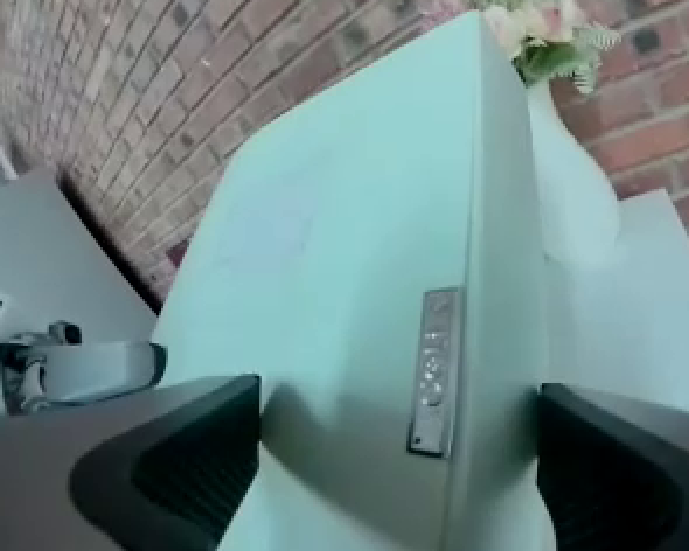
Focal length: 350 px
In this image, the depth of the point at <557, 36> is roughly 19 cm.
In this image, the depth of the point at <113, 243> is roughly 134 cm.
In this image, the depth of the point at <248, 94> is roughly 56 cm.
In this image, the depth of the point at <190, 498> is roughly 7 cm.
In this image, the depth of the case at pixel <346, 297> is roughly 10 cm.
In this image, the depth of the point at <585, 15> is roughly 26 cm.
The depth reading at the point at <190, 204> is 86 cm.
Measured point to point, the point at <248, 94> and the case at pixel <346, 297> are 58 cm apart.
